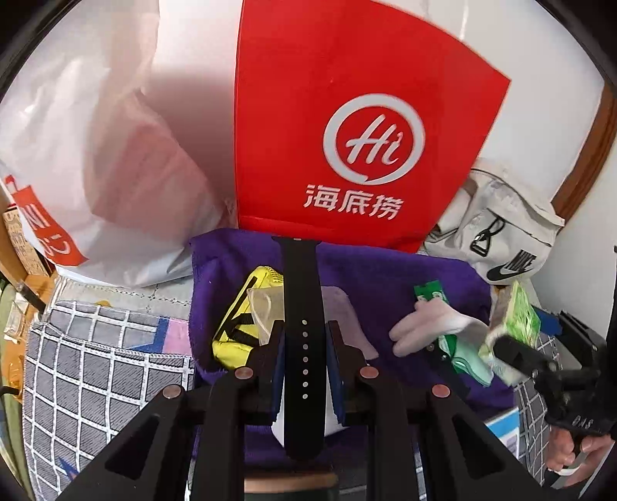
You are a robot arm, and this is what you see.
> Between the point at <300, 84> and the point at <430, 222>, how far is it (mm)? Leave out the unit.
198
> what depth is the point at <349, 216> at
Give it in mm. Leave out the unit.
231
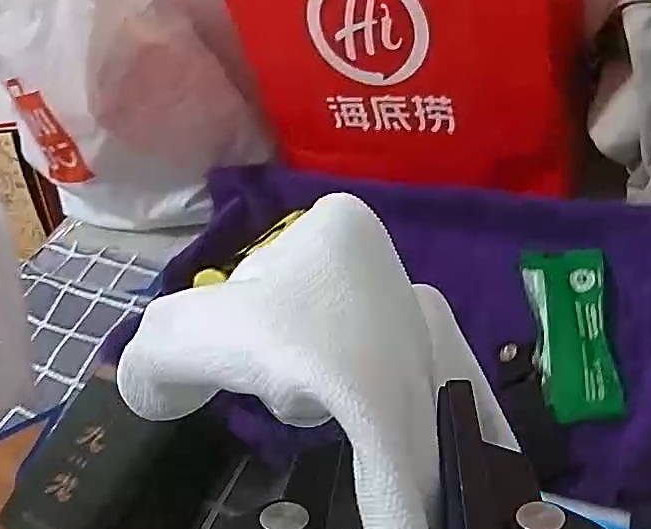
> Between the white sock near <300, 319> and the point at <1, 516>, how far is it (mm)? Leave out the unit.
280
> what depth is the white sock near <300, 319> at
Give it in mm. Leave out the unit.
105
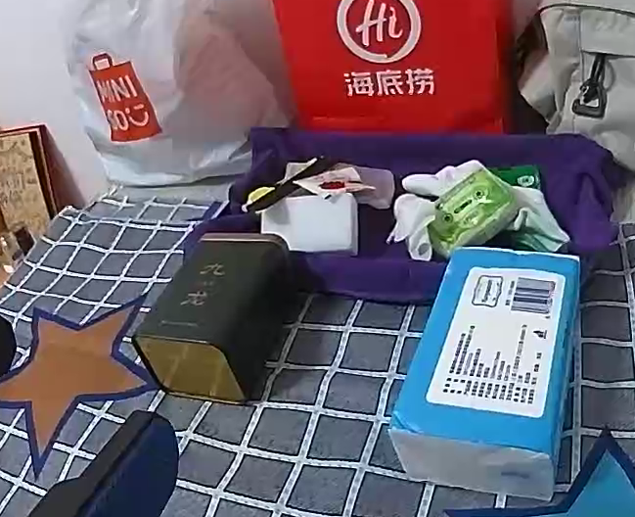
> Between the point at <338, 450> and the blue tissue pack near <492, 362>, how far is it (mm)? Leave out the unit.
117
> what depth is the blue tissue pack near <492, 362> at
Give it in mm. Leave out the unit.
325
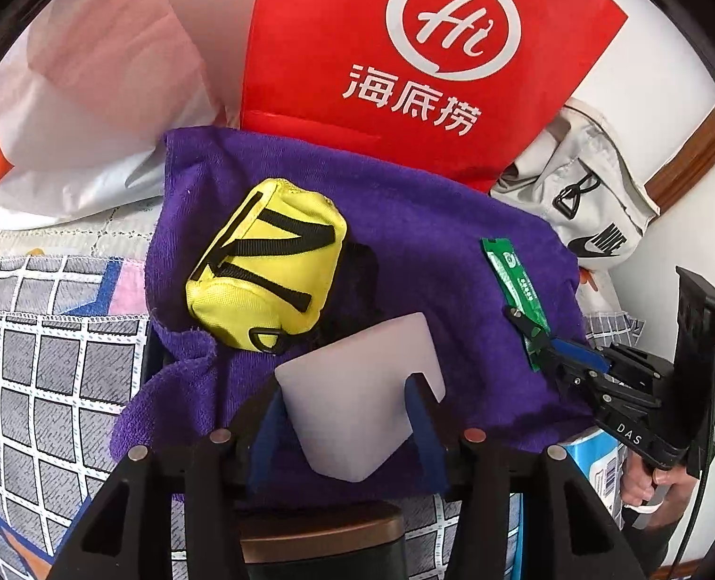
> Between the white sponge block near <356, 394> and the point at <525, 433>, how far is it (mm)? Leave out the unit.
141
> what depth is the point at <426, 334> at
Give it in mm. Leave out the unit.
140
